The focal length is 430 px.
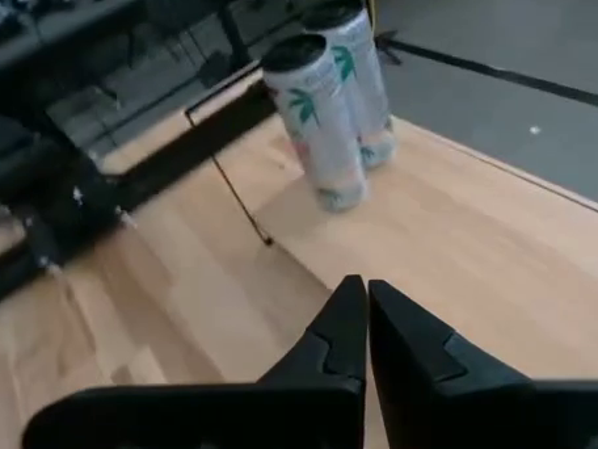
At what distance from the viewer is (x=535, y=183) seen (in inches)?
14.54

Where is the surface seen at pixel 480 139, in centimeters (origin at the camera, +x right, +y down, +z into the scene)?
(73.5, -34.2, 166.2)

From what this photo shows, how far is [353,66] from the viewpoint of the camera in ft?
1.17

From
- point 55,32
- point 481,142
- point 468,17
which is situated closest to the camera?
point 55,32

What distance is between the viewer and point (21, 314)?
21.38 inches

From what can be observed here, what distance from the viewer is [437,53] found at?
2195mm

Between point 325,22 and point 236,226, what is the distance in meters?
0.26

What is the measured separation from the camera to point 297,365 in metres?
0.06

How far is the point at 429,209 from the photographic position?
15.17 inches

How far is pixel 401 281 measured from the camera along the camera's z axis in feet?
1.14

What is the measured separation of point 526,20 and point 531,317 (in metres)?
2.42

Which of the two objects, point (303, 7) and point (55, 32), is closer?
point (55, 32)

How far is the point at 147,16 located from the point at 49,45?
198mm

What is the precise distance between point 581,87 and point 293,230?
5.970 feet

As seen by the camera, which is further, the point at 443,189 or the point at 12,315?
the point at 12,315

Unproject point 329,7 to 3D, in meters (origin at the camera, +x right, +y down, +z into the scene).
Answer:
(0.027, -0.187, 0.364)

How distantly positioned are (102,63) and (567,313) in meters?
3.73

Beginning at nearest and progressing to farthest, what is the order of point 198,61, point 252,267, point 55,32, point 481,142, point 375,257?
point 375,257
point 252,267
point 55,32
point 481,142
point 198,61

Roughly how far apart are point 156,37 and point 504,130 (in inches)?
112.03

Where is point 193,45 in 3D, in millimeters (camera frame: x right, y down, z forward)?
(-795, -1360, 3295)

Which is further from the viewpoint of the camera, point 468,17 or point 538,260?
point 468,17

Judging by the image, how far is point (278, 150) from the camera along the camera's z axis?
0.60m

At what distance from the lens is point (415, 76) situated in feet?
6.92
